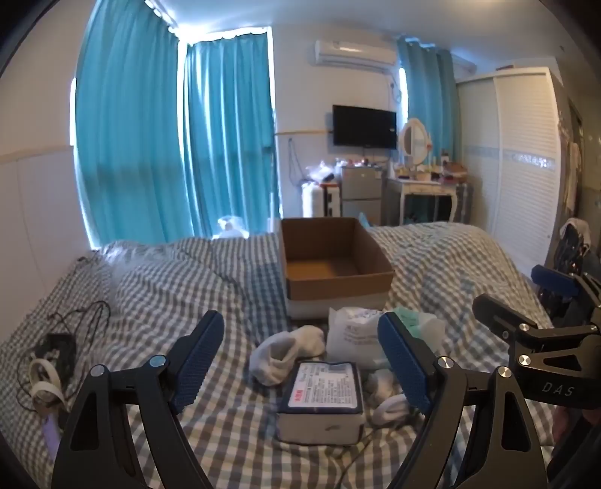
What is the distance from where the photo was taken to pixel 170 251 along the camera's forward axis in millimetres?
641

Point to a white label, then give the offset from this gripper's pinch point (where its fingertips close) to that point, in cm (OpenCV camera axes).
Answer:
(322, 398), offset (2.4, 10.7, 6.3)

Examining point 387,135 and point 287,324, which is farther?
point 387,135

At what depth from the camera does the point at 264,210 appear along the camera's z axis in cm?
239.8

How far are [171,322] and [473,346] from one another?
47.1 centimetres

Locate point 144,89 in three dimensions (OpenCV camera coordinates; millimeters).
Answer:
(-1081, -1148, 1047)

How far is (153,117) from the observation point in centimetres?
125.5

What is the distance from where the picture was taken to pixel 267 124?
2065mm

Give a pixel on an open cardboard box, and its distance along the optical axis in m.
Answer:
(334, 263), 0.565 m

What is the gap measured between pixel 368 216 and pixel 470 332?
1.92 m

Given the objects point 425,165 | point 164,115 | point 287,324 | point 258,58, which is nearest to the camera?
point 287,324

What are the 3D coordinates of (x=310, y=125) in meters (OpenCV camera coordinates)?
(0.121, -1.255, 2.036)

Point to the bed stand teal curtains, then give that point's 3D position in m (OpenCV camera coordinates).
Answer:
[169, 143], at (-1.082, -0.919, 1.568)

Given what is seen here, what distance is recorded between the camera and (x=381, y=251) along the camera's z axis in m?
0.42

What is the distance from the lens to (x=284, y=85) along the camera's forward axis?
1.85 m

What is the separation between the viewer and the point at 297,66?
5.789 feet

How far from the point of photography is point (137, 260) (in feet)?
1.84

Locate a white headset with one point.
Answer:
(49, 387)

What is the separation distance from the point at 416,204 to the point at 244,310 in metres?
2.44

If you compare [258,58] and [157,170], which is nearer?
[157,170]

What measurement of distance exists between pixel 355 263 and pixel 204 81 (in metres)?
2.40

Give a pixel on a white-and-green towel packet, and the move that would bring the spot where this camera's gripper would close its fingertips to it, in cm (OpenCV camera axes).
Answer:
[357,334], offset (7.1, 6.3, 13.0)
